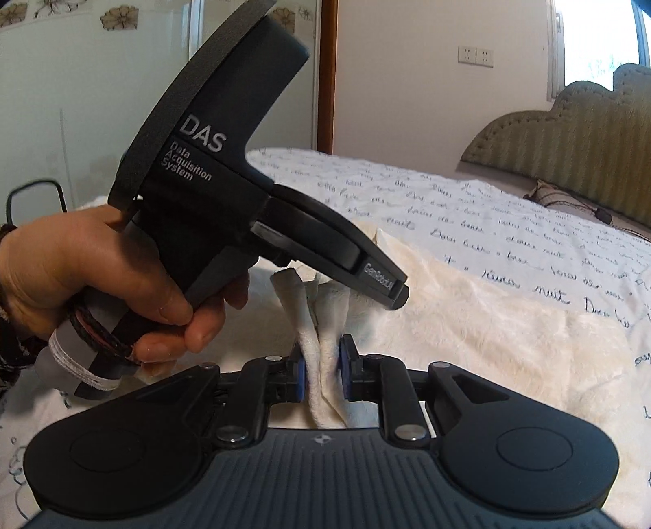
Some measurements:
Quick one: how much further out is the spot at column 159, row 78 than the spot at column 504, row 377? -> 577 millimetres
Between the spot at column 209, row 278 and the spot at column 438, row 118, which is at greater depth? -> the spot at column 438, row 118
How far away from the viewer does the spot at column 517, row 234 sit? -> 402 millimetres
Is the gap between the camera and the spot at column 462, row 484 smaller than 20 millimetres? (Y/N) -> N
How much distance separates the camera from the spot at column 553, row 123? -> 957 millimetres
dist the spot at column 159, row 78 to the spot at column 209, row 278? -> 1010 millimetres
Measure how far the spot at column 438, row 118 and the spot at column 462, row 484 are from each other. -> 1584 millimetres
